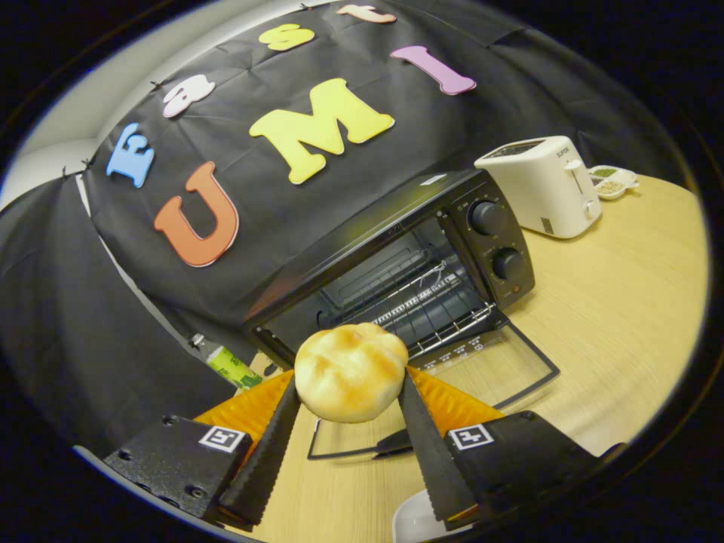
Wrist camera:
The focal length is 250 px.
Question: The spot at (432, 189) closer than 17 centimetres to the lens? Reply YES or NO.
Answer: NO

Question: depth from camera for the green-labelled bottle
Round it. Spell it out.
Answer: forty-three centimetres

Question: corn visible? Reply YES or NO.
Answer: NO

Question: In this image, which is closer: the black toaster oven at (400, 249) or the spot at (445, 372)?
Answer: the spot at (445, 372)

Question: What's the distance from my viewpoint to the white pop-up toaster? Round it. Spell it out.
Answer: twenty-five centimetres

